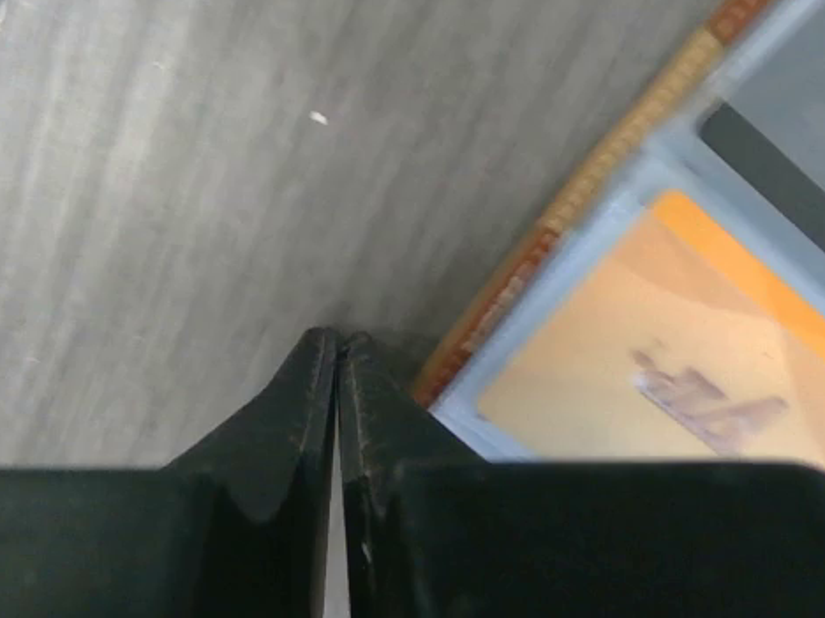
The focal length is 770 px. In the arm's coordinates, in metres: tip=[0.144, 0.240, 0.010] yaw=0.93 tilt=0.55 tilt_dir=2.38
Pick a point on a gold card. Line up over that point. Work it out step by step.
Gold card: at (686, 363)
Spot straight below the gripper: (332, 342)
Offset right in the picture ≈ 0.068 m
Offset up in the picture ≈ -0.002 m
Picture right, in the arm's axes = (cos(yaw), sin(yaw)) = (cos(0.93), sin(0.93)) = (0.598, 0.802)
Picture up, in the arm's axes = (-sin(yaw), cos(yaw)) = (-0.802, 0.598)
Move = offset right * picture right + offset up * picture up = 0.068 * (0.598, 0.802) + (-0.002) * (-0.802, 0.598) = (0.042, 0.053) m
New position = tip + move = (0.144, 0.240) + (0.042, 0.053) = (0.186, 0.293) m
Distance to move = sqrt(0.042^2 + 0.053^2) = 0.068 m
Lined up before moving (within 0.02 m)? 0.068 >= 0.02, so no
